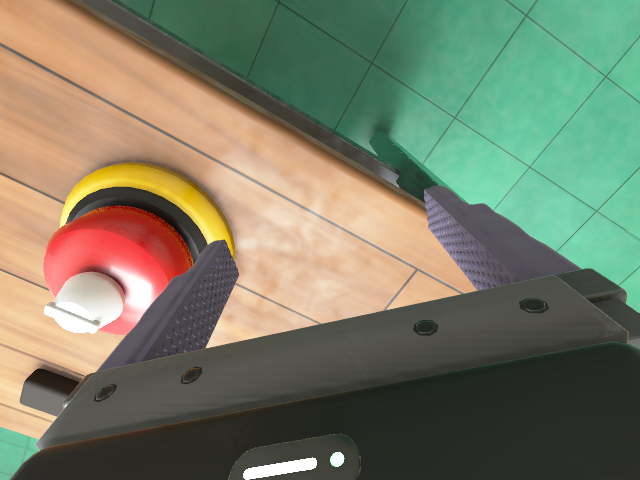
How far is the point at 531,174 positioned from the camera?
1.080 m

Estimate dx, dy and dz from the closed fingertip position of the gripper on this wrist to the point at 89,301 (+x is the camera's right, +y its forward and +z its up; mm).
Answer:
(-147, 22, -42)

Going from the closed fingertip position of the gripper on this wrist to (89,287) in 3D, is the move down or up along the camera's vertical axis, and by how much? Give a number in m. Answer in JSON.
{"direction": "down", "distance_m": 0.033}

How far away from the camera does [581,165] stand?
106.3 cm

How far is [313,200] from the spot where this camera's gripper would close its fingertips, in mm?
99

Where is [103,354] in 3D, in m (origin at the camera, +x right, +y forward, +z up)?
(-0.234, 0.360, -0.124)

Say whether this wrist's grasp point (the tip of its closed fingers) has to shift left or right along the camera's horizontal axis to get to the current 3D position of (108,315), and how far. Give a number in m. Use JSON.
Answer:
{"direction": "left", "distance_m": 0.142}

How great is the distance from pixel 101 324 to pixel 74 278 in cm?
3.4

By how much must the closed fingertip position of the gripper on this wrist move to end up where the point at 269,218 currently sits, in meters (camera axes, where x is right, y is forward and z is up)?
(-0.047, 0.102, 0.015)

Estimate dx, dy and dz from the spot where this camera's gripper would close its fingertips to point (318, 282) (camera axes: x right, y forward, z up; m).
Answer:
(-0.005, 0.128, -0.043)

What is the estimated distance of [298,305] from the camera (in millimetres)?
326

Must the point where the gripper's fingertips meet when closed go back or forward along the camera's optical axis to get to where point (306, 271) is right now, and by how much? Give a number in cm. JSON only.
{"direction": "forward", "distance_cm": 12.4}

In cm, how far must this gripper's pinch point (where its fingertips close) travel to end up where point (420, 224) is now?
13.1

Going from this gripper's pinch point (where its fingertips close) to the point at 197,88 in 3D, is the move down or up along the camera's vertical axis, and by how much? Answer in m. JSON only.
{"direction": "up", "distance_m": 0.109}

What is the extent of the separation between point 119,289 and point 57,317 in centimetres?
3.6

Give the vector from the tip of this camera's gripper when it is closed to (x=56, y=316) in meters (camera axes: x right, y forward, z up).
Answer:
(-0.165, 0.018, -0.050)

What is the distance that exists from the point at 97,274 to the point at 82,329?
0.116 ft

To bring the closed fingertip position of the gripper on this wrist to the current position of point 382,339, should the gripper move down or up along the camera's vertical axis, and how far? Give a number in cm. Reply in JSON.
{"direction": "down", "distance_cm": 2.3}

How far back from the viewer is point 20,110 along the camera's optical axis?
0.841ft

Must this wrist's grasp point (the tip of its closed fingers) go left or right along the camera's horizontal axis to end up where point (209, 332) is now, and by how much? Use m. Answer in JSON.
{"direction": "left", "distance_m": 0.052}
